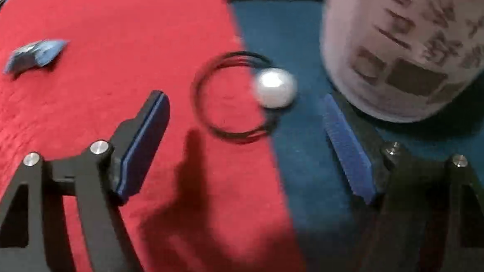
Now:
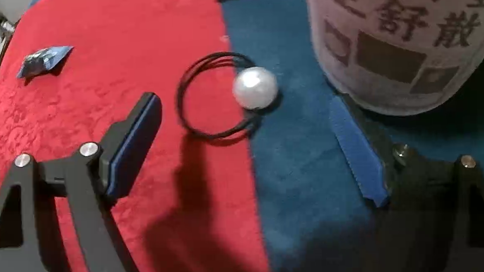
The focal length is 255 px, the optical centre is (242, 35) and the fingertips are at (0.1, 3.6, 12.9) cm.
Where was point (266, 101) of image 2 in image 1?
[288, 101]
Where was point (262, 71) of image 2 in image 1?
[282, 71]
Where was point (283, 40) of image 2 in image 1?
[296, 44]
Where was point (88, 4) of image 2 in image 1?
out of view
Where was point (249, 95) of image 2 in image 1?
[271, 94]
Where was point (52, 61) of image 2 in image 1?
[45, 57]
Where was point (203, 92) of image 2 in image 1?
[218, 90]
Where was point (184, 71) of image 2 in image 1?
[197, 69]
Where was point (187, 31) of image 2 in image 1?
[196, 30]
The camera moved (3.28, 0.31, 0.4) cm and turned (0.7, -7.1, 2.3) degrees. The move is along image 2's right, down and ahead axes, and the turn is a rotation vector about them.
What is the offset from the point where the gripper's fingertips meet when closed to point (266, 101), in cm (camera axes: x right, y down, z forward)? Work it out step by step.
In image 1: (288, 101)
Lens distortion: small
Corrected for the turn = (288, 101) rotated by (-0.7, 7.1, -2.3) degrees = (325, 104)
Shift in x = 325 - 266 = 59 px
Pixels from centre = 325 - 242 = 83 px
Depth = (focal length * move right - pixels from centre * move ahead) / shift = (255 * 3.28 - 83 * 0.4) / 59 = (836.4 - 33.2) / 59 = 803.2 / 59 = 13.6 cm
Right of the camera = (x - centre x) * depth / focal length = (266 - 242) * 13.6 / 255 = 1.3 cm
Down from the camera = (y - centre y) * depth / focal length = (101 - 35) * 13.6 / 255 = 3.5 cm
From the fingertips = (right, down, depth) - fingertips = (1.3, 3.5, 13.6) - (0.1, 3.6, 12.9) = (1.2, -0.1, 0.7) cm
Between the fingers? maybe
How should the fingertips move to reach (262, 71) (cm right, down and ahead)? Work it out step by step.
In image 1: (282, 71)
Lens distortion: small
Corrected for the turn = (282, 71) rotated by (-0.7, 7.1, -2.3) degrees = (317, 73)
Shift in x = 317 - 262 = 55 px
Pixels from centre = 317 - 242 = 75 px
Depth = (focal length * move right - pixels from centre * move ahead) / shift = (255 * 3.28 - 75 * 0.4) / 55 = (836.4 - 30) / 55 = 806.4 / 55 = 14.7 cm
Right of the camera = (x - centre x) * depth / focal length = (262 - 242) * 14.7 / 255 = 1.2 cm
Down from the camera = (y - centre y) * depth / focal length = (71 - 35) * 14.7 / 255 = 2.1 cm
From the fingertips = (right, down, depth) - fingertips = (1.2, 2.1, 14.7) - (0.1, 3.6, 12.9) = (1.1, -1.5, 1.8) cm
Between the fingers? no
